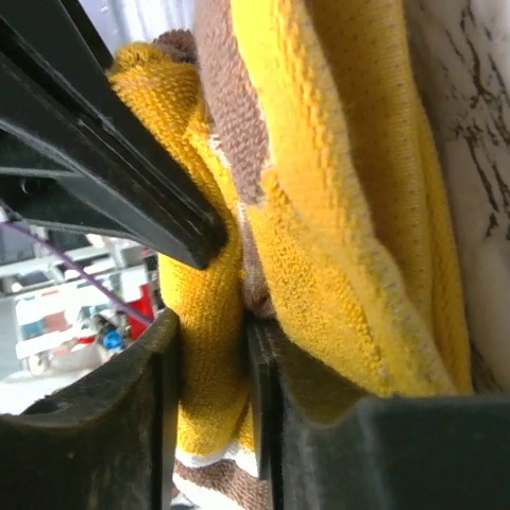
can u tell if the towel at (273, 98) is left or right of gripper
right
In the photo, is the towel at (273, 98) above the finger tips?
yes
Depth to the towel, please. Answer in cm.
7.4
